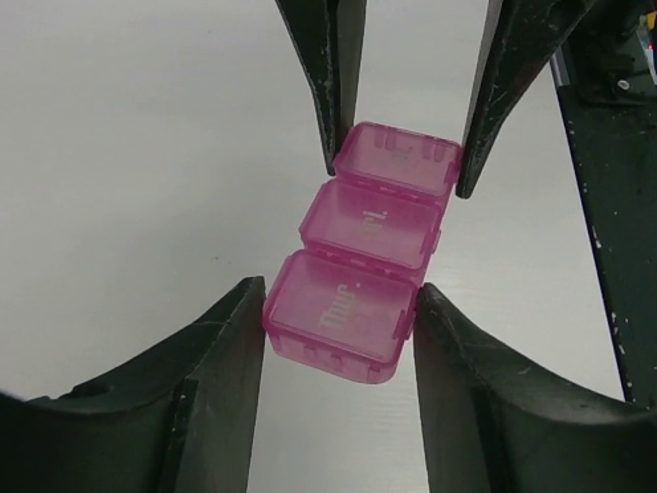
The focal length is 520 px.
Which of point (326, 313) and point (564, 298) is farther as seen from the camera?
point (564, 298)

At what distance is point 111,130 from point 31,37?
0.122 metres

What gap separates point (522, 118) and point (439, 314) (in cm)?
35.7

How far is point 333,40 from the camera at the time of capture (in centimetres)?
13.9

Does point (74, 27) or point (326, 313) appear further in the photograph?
point (74, 27)

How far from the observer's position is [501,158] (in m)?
0.404

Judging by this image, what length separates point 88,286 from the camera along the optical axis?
1.103 feet

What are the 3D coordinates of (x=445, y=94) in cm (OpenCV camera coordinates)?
(9.8, -12.7, 42.6)

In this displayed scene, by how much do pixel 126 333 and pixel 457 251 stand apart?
22.8cm

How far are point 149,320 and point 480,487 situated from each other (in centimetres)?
28.9

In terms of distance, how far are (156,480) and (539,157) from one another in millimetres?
405

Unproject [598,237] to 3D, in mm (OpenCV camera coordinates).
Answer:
(199, -6, 378)

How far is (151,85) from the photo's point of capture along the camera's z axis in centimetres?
40.8

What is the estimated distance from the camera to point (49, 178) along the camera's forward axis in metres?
0.367

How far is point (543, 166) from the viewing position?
0.404m

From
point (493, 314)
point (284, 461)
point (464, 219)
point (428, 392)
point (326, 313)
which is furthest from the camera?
point (464, 219)

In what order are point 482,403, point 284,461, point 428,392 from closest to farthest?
point 482,403
point 428,392
point 284,461

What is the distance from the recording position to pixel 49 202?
359 millimetres

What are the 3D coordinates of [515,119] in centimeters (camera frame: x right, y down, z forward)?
(15.5, -10.5, 42.1)

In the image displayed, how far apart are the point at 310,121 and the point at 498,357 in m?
0.337

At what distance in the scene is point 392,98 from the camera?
42.0cm

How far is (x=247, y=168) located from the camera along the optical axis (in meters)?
0.382

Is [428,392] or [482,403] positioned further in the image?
[428,392]
